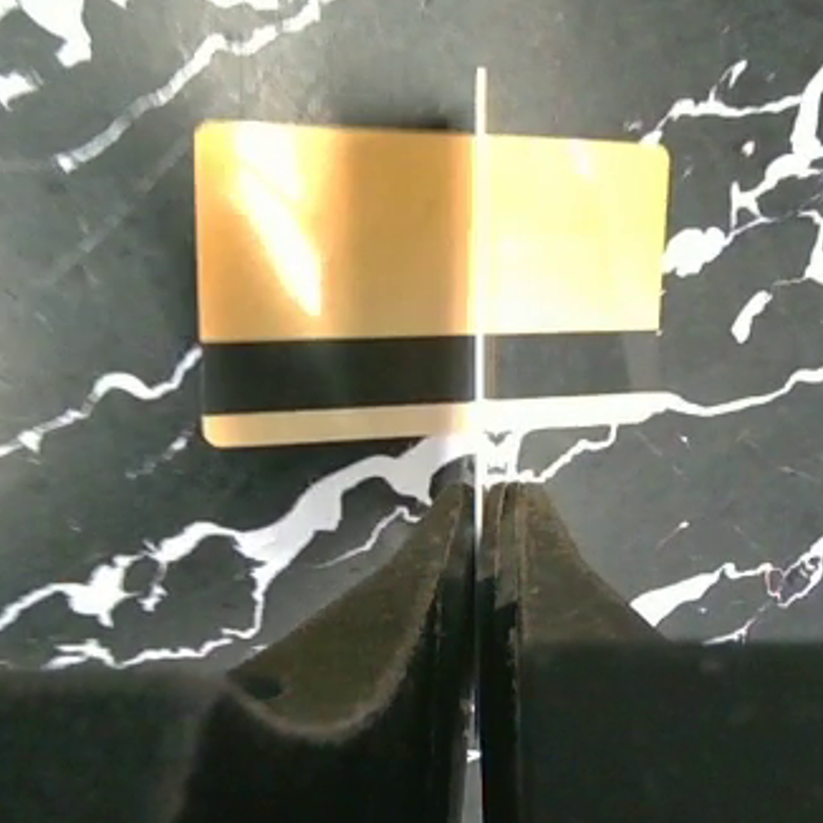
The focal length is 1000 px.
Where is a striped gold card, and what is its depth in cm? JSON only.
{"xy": [367, 261], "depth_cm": 17.3}
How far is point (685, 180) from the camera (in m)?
0.191
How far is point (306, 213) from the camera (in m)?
0.167
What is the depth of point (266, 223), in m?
0.165
